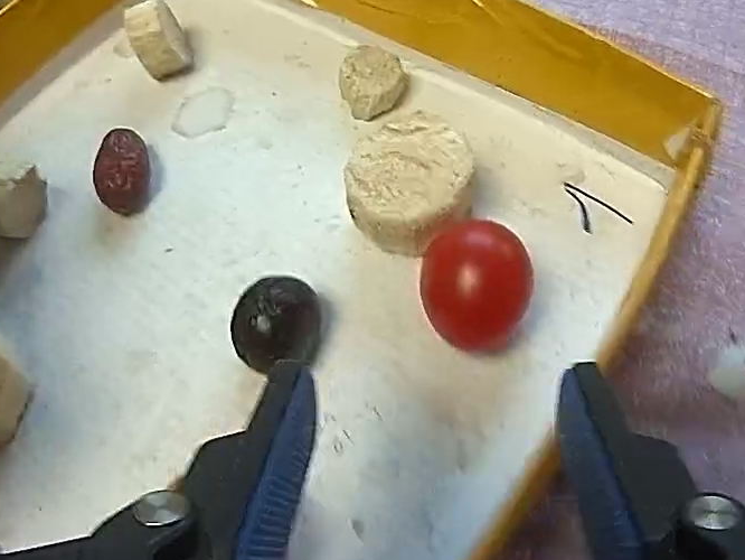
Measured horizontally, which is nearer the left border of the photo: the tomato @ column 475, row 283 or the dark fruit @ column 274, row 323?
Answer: The dark fruit
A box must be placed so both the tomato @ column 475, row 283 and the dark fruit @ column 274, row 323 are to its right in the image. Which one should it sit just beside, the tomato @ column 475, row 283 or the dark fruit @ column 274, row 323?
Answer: The dark fruit
